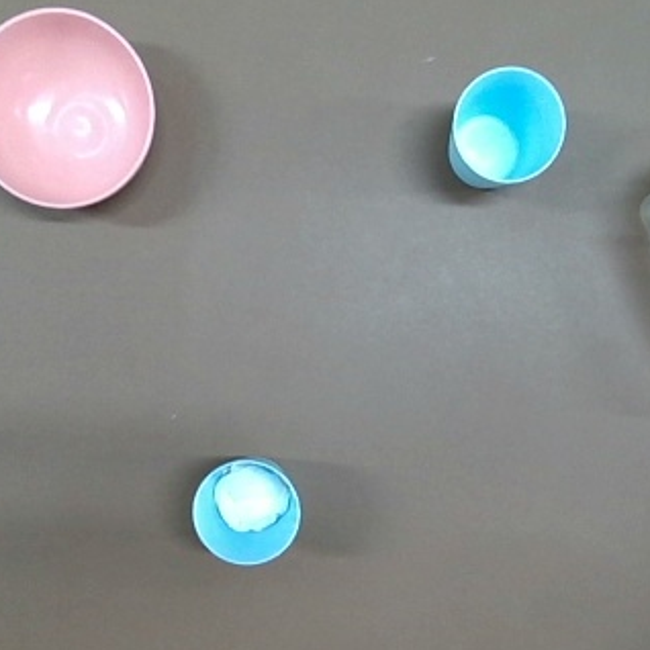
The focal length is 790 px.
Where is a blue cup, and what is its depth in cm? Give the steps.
Position in the image: (509, 115)
Edge pixels: (507, 66), (507, 184)
Span in the image = 184 - 66 = 118 px
True span ≈ 8.4 cm
Depth = focal length · true span / span in the image = 790 · 8.4 / 118 = 56.2 cm
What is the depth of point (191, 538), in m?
0.65
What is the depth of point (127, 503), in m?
0.65
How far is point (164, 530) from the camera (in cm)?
65.1
